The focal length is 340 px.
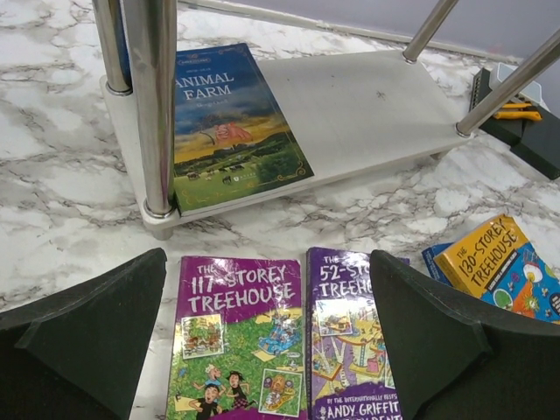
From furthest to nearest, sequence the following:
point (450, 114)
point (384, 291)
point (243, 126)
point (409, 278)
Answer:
point (450, 114), point (243, 126), point (384, 291), point (409, 278)

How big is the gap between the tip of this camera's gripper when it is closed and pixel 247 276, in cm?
22.8

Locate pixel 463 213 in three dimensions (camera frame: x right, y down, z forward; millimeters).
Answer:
(288, -1, 543)

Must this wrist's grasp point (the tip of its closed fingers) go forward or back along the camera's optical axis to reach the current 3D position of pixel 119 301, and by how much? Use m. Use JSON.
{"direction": "back", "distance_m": 0.043}

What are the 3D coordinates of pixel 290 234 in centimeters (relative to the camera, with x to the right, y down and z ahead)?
(1.0, 2.5, 44.0)

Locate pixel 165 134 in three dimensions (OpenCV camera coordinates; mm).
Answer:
(-81, -55, 237)

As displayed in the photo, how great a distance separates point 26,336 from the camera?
0.068 meters

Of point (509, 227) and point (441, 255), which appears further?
point (509, 227)

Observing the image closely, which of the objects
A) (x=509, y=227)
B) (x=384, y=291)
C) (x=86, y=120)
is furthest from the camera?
(x=509, y=227)

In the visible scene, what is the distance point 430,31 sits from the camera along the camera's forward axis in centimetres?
52.8

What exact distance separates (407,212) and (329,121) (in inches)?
7.14

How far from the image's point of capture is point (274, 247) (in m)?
0.425

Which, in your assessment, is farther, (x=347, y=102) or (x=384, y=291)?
(x=347, y=102)

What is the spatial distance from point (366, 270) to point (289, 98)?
9.67 inches

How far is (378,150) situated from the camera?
0.460 m

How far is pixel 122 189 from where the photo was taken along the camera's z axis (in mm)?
403

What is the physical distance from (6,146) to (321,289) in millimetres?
396

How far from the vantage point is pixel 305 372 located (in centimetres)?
36.2

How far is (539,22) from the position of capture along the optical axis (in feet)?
2.486

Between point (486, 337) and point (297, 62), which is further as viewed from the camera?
point (297, 62)

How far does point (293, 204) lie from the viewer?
46.1 centimetres

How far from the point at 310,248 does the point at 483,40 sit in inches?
27.94

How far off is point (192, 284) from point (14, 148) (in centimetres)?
26.4

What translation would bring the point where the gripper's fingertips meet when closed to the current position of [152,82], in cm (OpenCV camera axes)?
(-6.8, -9.4, 4.6)

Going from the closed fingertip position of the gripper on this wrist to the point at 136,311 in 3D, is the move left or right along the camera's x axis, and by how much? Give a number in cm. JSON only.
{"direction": "left", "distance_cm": 4.4}

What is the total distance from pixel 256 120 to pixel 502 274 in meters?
0.372

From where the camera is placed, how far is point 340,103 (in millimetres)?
481
